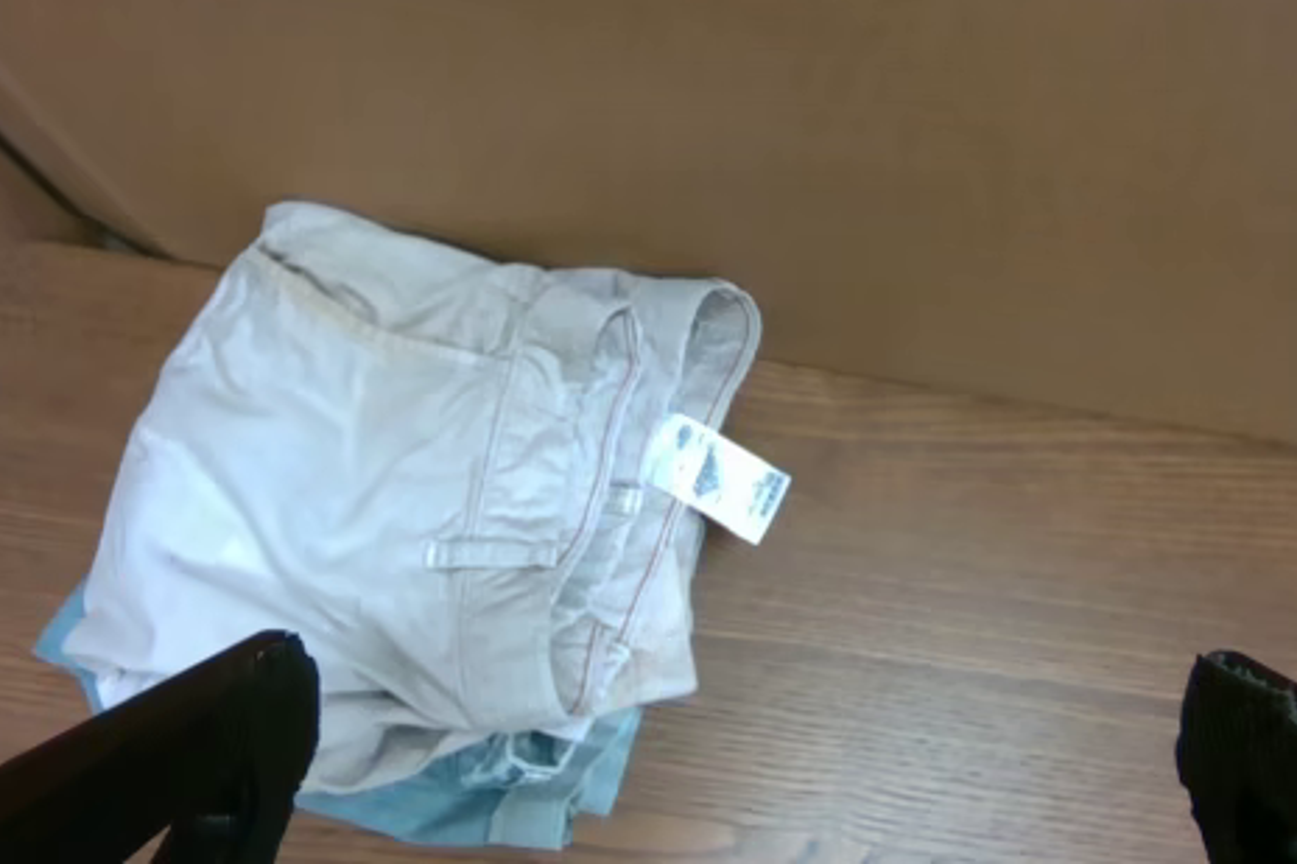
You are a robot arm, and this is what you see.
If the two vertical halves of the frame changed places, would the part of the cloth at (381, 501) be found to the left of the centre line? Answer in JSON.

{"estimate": "no"}

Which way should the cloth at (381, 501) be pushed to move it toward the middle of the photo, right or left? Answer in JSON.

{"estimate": "right"}

